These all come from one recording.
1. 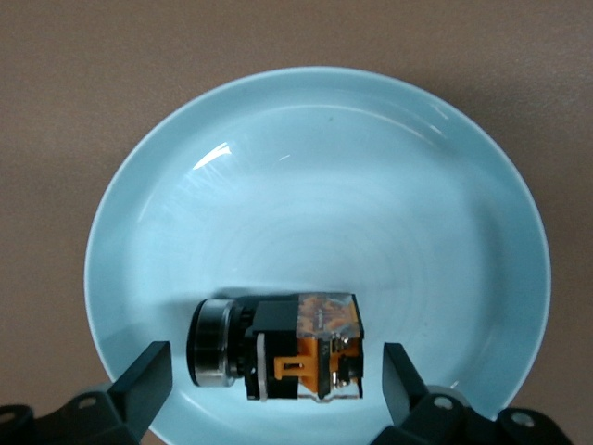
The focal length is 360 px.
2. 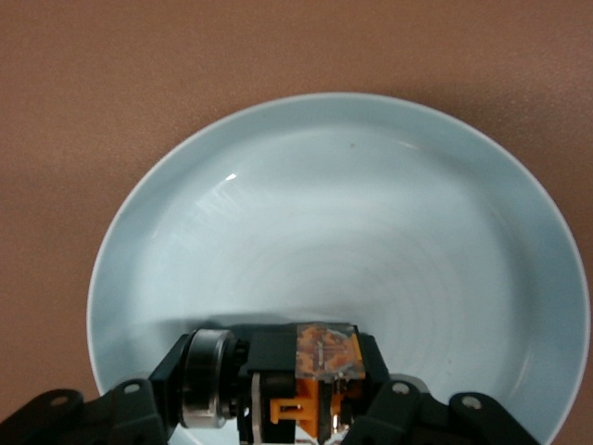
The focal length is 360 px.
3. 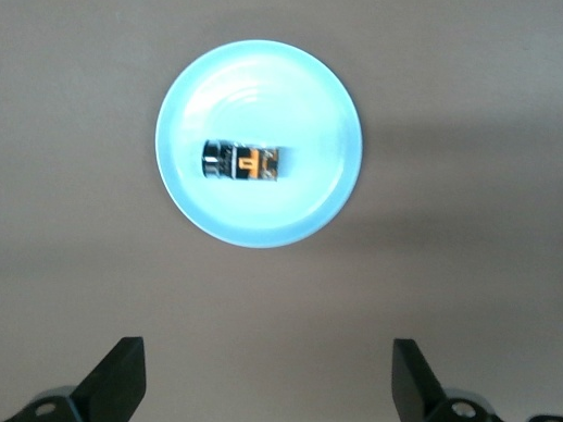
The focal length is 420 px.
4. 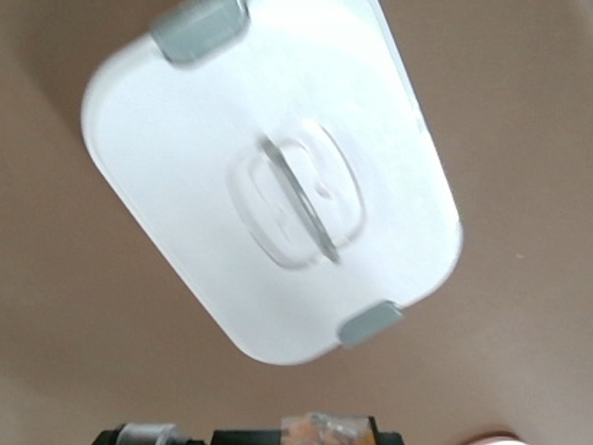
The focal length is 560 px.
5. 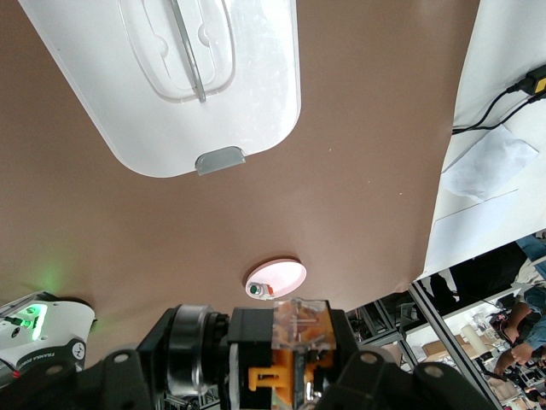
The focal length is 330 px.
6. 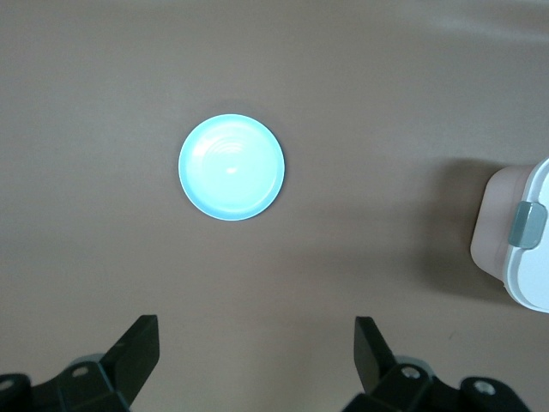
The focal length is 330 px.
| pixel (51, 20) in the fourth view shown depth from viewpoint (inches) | 19.5 |
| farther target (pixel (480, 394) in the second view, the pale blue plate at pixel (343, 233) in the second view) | pale blue plate at pixel (343, 233) in the second view |
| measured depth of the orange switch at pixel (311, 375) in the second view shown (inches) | 4.6 |
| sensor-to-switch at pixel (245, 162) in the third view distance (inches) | 14.3 |
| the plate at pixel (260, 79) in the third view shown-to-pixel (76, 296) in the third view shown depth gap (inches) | 2.3 |
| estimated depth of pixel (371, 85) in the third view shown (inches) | 15.0 |
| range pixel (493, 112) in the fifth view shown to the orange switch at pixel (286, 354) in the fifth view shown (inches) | 33.4 |
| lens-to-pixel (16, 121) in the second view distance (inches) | 5.4 |
